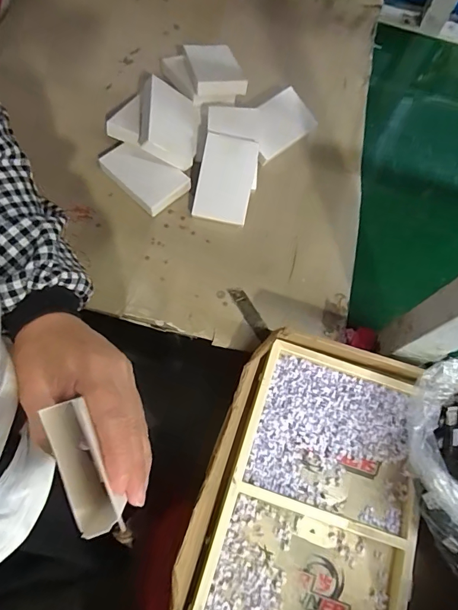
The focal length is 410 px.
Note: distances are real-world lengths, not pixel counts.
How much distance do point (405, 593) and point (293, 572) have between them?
0.110 m

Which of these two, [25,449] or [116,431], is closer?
[116,431]

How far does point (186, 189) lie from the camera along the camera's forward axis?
1.891ft

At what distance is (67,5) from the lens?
729 mm

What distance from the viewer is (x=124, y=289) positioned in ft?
1.726

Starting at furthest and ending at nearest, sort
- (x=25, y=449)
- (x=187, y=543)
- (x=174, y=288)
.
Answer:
(x=174, y=288), (x=187, y=543), (x=25, y=449)

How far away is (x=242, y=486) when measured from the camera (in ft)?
1.390

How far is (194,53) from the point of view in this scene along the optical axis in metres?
0.618

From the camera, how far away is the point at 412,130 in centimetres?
63.5

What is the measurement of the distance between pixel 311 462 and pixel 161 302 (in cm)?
25.9

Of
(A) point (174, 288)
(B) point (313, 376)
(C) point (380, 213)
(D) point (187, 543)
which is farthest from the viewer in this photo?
(C) point (380, 213)

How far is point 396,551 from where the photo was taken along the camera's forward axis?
420mm

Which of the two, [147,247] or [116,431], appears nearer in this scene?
[116,431]

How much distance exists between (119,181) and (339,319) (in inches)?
13.84

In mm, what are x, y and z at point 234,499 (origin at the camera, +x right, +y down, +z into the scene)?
(6, 198, 419)

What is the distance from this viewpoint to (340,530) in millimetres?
428

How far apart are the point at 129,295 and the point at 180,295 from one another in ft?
0.211

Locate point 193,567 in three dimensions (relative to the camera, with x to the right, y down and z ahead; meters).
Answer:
(-0.034, 0.257, 0.404)

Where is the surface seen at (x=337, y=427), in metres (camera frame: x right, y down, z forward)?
(0.122, 0.136, 0.457)

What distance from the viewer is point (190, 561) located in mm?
401

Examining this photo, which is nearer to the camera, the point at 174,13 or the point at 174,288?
the point at 174,288

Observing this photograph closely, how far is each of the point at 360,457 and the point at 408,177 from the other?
1.398 feet

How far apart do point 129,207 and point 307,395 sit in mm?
343
